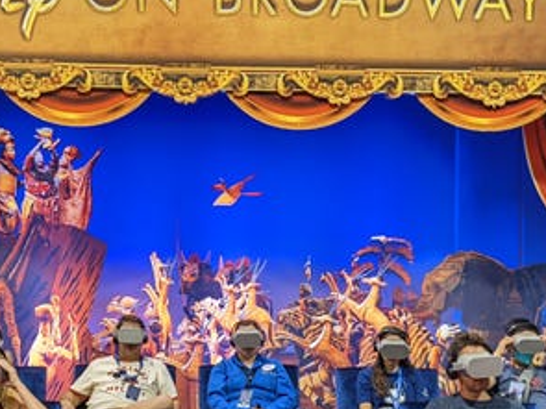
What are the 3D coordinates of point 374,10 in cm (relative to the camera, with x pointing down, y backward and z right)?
(-140, -693, 73)

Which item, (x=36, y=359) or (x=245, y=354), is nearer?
(x=245, y=354)

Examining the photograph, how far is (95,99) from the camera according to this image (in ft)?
22.4

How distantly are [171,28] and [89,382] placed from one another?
2.61 meters

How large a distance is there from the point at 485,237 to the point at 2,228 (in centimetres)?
435

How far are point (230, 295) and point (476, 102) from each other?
2722 mm

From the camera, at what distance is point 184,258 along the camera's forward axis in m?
8.25

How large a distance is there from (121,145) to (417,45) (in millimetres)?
2817

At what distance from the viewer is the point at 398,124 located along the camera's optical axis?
851 cm

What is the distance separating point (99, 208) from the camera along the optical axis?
8232 mm

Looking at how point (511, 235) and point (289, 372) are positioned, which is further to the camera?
point (511, 235)

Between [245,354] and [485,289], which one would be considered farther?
[485,289]

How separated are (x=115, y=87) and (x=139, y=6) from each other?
60cm

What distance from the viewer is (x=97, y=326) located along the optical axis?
812 centimetres

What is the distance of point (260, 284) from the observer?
8.31 metres

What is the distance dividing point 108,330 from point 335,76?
10.1 ft

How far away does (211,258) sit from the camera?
8285mm

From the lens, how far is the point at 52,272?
26.6 ft

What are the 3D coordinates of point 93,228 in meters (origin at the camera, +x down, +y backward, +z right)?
(0.22, -8.21, -1.62)

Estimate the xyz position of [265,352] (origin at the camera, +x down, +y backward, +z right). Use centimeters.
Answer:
(132, -815, -7)

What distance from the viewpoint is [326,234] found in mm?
8419
